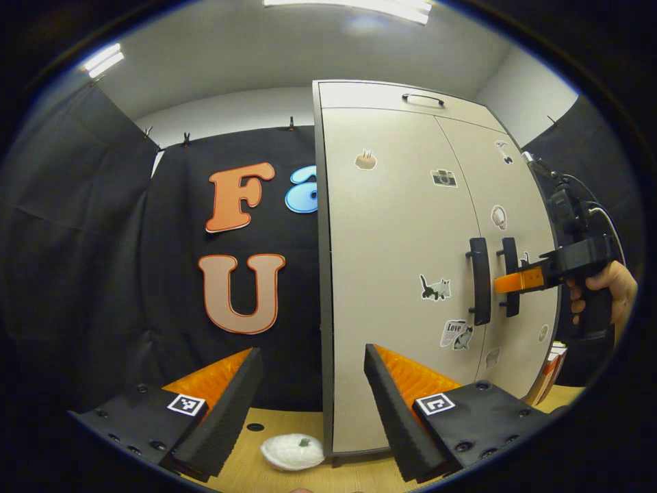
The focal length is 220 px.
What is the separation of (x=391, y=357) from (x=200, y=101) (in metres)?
2.43

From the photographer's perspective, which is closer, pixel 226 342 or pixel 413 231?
pixel 413 231

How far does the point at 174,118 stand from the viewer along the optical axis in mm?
1306

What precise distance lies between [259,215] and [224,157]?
1.283 ft

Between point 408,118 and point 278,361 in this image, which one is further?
point 278,361

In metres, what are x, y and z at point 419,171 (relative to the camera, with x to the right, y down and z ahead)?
(0.158, -0.146, 0.335)

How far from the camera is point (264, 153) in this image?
83.3cm

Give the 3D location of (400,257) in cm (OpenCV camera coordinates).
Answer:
(10.4, 1.8, 30.3)

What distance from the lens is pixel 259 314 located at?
0.68 meters

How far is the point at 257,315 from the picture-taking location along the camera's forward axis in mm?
684

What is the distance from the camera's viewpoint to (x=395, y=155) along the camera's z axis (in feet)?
1.13

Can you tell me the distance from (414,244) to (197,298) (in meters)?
0.75

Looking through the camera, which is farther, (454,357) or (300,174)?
(300,174)

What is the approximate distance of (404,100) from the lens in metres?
0.40

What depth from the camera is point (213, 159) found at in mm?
822

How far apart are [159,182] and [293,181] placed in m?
0.66

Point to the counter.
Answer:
(243, 472)

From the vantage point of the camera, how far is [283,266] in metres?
0.72
